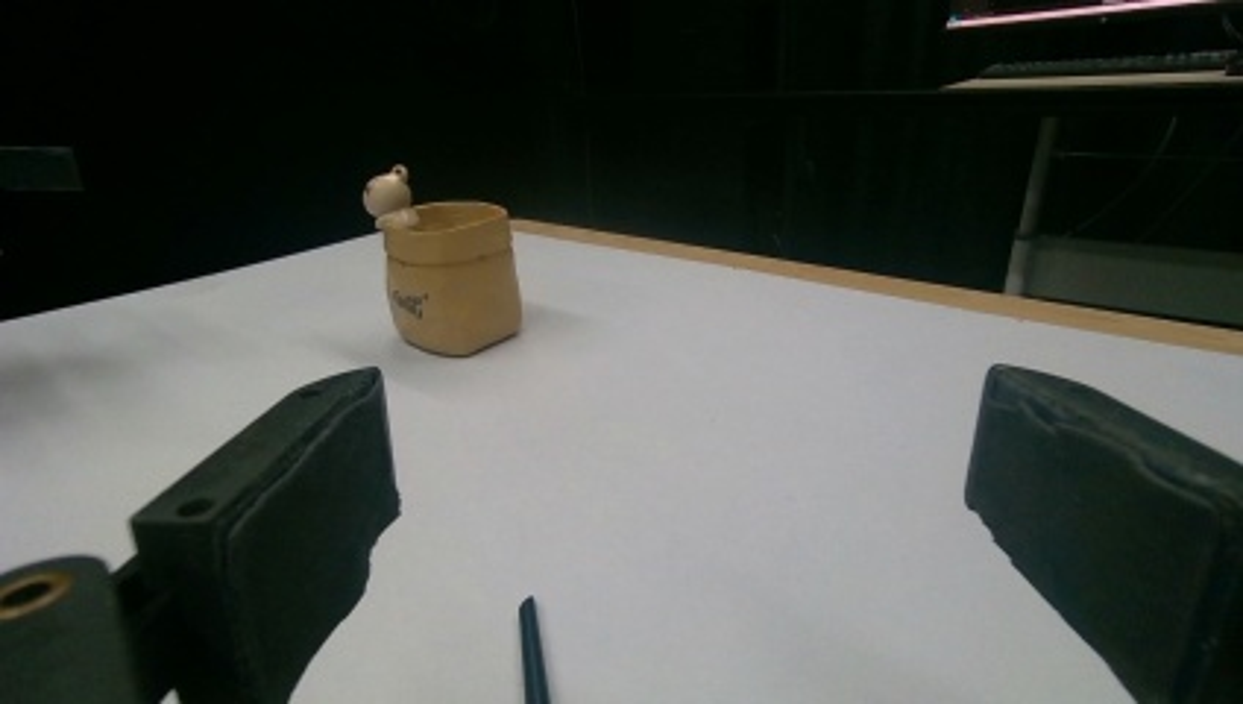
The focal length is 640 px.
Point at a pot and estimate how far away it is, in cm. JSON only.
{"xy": [447, 280], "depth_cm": 35.9}
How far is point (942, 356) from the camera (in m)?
0.348
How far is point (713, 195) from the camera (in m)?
1.658
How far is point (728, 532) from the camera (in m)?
0.228
